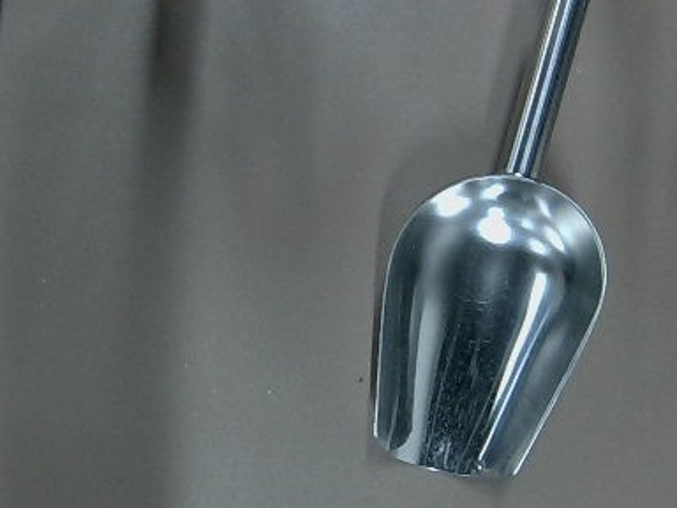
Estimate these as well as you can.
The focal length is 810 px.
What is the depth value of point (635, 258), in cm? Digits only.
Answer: 42.6
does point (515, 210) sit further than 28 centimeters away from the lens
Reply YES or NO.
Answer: YES
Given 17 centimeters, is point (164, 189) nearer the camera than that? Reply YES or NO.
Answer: NO
